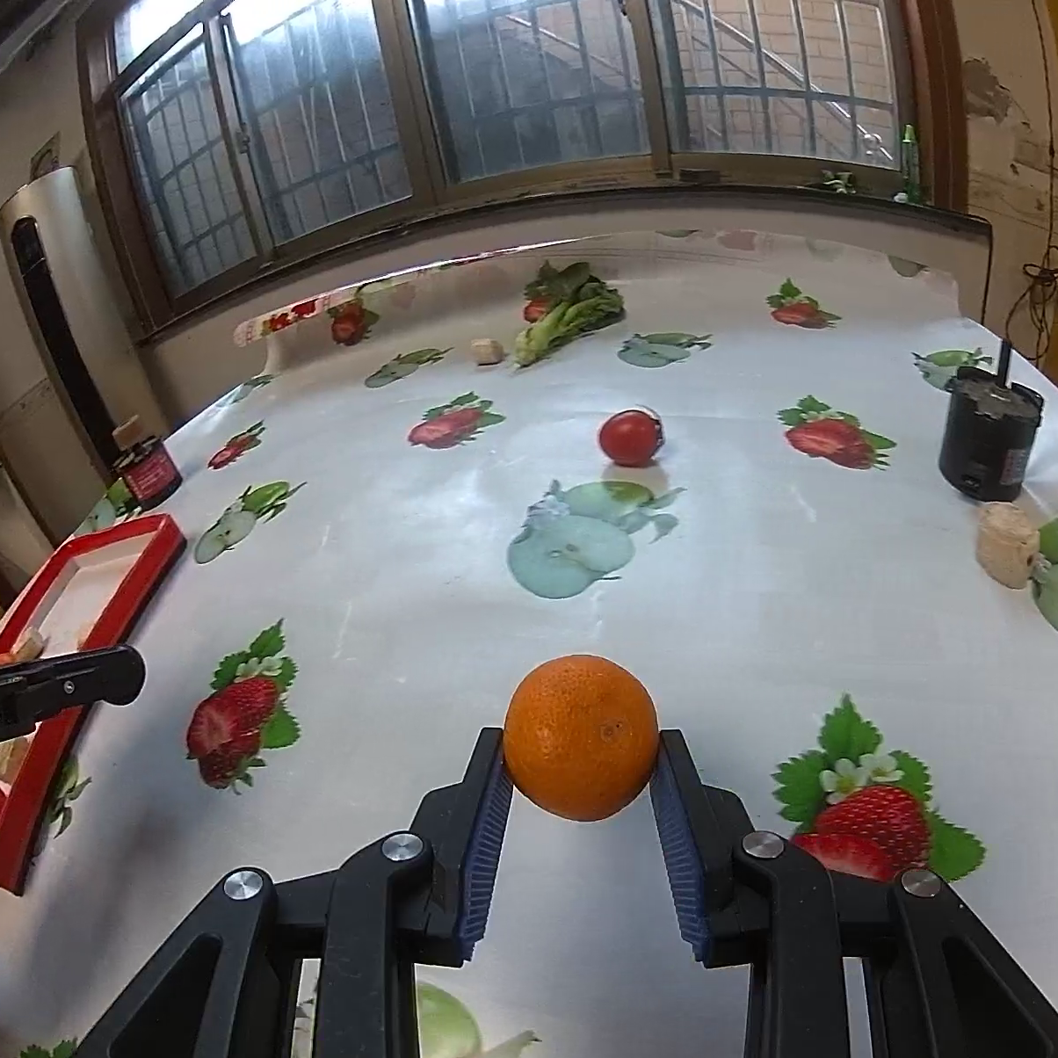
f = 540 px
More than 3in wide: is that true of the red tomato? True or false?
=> False.
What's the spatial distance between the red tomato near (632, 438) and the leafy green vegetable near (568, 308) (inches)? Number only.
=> 10.7
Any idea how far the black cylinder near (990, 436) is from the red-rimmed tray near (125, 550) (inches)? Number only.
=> 24.6
